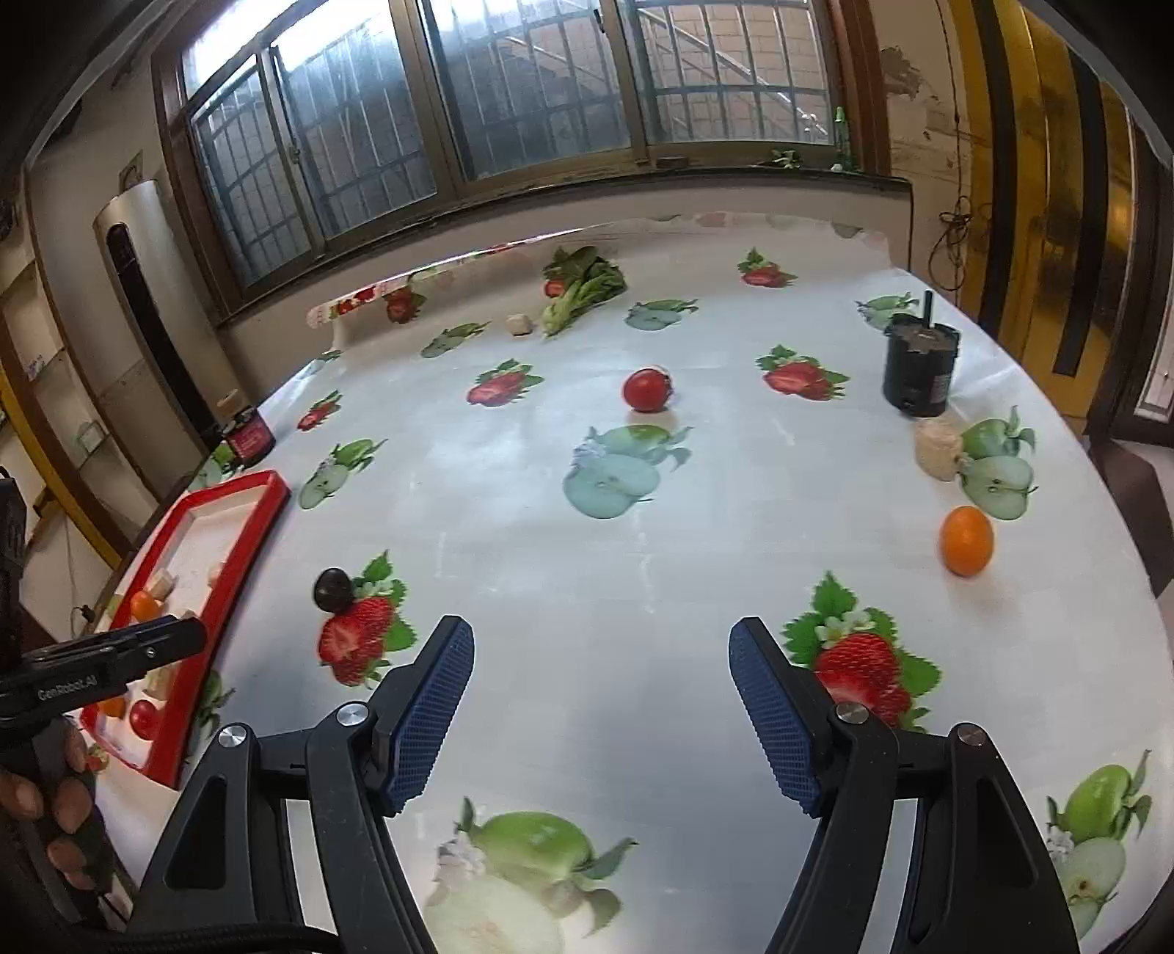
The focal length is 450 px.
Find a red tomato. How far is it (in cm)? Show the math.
Location: (646, 389)
Opposite edges: (621, 390), (673, 390)
Size in the image = 673 - 621 = 52 px
Physical size ~ 3.8 cm
Distance = focal length * physical size / size in the image = 450 * 3.8 / 52 = 32.9 cm
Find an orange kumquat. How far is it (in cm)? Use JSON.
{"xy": [965, 541], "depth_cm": 17.1}
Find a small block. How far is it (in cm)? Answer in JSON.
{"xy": [520, 323], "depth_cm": 48.1}
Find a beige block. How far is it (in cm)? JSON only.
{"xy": [937, 450], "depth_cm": 22.3}
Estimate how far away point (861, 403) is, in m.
0.298
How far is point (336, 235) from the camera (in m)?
1.325
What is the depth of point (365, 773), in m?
0.061
